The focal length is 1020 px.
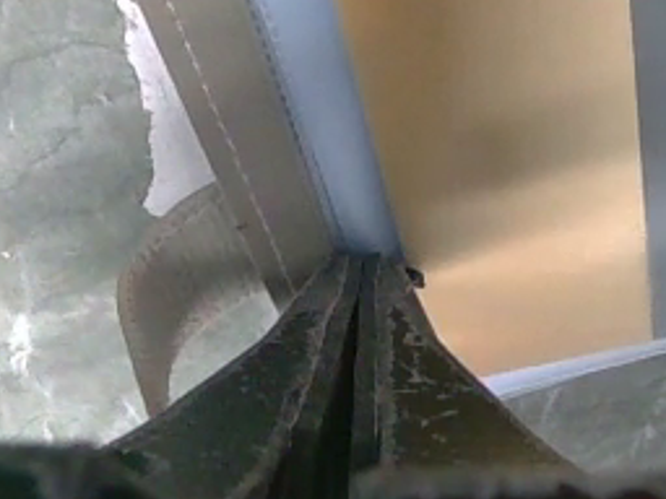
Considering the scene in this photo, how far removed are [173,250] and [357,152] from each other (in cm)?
2.9

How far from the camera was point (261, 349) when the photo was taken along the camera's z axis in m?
0.110

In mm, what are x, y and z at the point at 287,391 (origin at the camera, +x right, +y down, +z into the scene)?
(-4, 13, 95)

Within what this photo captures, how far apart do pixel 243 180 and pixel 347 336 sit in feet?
0.110

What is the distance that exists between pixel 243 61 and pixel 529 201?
0.046m

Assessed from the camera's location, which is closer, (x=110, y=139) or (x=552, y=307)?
(x=110, y=139)

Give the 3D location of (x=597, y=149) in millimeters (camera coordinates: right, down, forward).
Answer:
(37, -14, 138)

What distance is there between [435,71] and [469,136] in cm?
1.1

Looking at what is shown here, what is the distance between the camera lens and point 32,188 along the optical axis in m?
0.135

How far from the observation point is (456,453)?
7.9cm

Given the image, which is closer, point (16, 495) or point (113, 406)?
point (16, 495)

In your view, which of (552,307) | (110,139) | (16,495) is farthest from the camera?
(552,307)

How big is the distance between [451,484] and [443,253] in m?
0.115

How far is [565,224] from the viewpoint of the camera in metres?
0.147

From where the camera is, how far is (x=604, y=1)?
0.124 m

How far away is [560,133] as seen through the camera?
13.6 centimetres

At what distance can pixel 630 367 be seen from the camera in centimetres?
18.7

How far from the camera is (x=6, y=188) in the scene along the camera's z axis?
0.442 ft

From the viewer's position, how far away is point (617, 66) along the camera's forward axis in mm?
130

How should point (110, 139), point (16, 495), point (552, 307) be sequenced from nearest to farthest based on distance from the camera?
point (16, 495), point (110, 139), point (552, 307)

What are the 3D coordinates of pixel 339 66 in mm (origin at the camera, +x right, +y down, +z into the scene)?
(1, -23, 127)

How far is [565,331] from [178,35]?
7.7cm

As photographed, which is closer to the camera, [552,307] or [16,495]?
[16,495]
